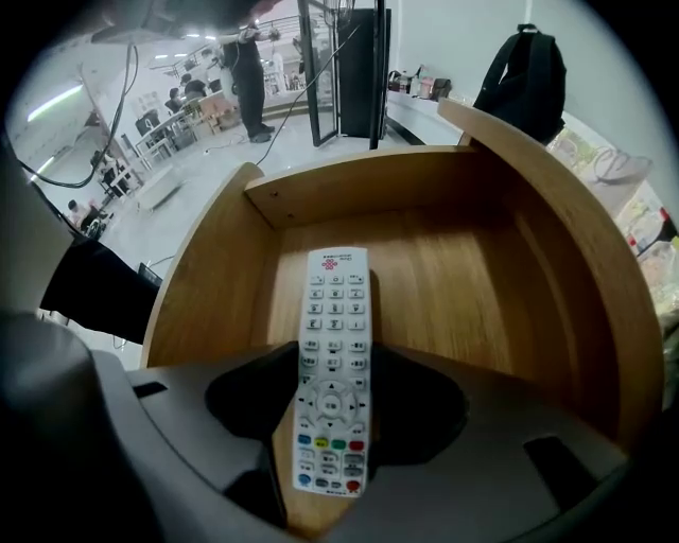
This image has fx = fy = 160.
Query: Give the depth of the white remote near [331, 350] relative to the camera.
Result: Roughly 95 mm.
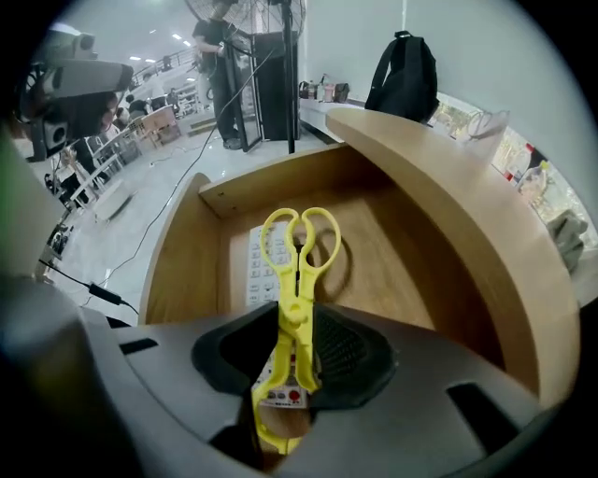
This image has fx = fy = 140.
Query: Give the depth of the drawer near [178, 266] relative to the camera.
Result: Roughly 113 mm.
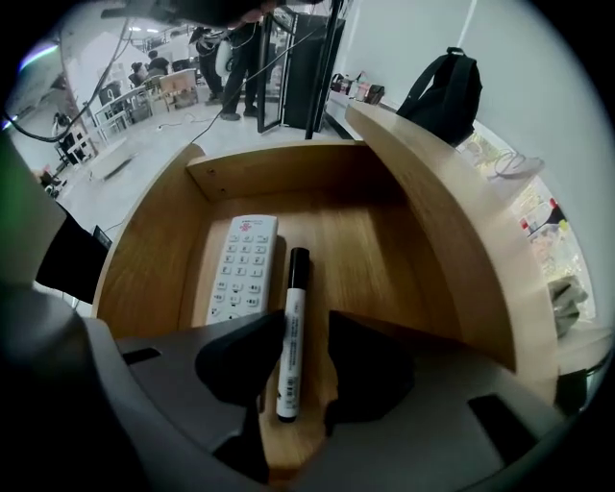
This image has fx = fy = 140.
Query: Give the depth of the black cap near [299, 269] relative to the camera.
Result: Roughly 122 mm.
